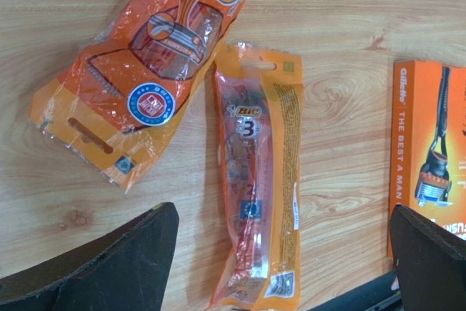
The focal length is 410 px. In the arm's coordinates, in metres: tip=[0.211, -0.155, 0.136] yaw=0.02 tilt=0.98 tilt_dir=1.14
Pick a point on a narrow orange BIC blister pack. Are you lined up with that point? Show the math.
Narrow orange BIC blister pack: at (258, 74)
Where the gripper would land if it went straight down: (172, 185)
Error right in the image ≈ 0.059 m
Error up in the image ≈ 0.075 m
Image right, in the arm's axes = (cos(yaw), sin(yaw)) = (cos(0.02), sin(0.02)) = (1.000, 0.020)
Image up, in the arm's axes = (-sin(yaw), cos(yaw)) = (-0.020, 1.000)
Move = error right × image right + error up × image up = 0.059 × (1.000, 0.020) + 0.075 × (-0.020, 1.000) = (0.057, 0.076) m
Goal = tip + move = (0.211, -0.155) + (0.057, 0.076) = (0.268, -0.079) m
Distance to move = √(0.057² + 0.076²) = 0.095 m
Lined up (within 0.02 m)? 0.095 ≥ 0.02, so no
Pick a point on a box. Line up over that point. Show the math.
Box: at (437, 97)
Where the gripper would land if it went straight down: (172, 185)
Error right in the image ≈ 0.229 m
Error up in the image ≈ 0.070 m
Image right, in the arm's axes = (cos(yaw), sin(yaw)) = (cos(0.02), sin(0.02)) = (1.000, 0.020)
Image up, in the arm's axes = (-sin(yaw), cos(yaw)) = (-0.020, 1.000)
Move = error right × image right + error up × image up = 0.229 × (1.000, 0.020) + 0.070 × (-0.020, 1.000) = (0.228, 0.075) m
Goal = tip + move = (0.211, -0.155) + (0.228, 0.075) = (0.439, -0.080) m
Distance to move = √(0.228² + 0.075²) = 0.240 m
Lined up already (within 0.02 m)? 0.240 ≥ 0.02, so no
